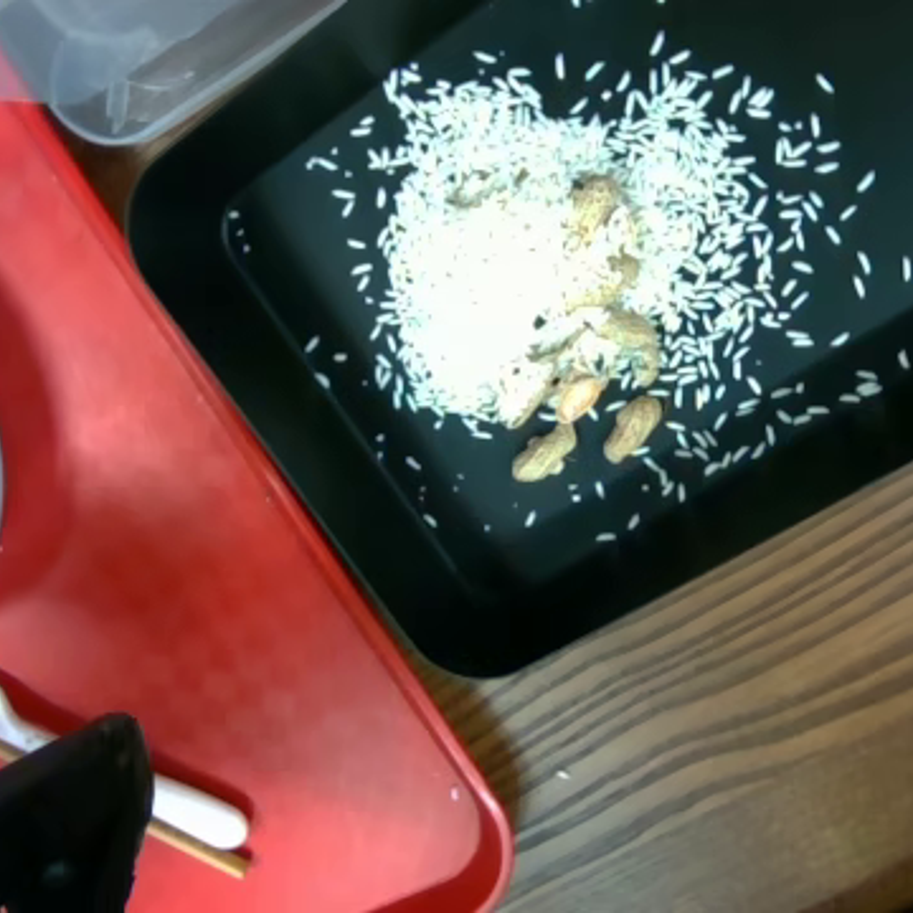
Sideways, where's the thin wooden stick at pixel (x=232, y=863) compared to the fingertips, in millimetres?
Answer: 130 millimetres left
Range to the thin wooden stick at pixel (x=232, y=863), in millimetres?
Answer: 341 millimetres
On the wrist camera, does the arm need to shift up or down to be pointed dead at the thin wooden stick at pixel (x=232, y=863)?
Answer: down
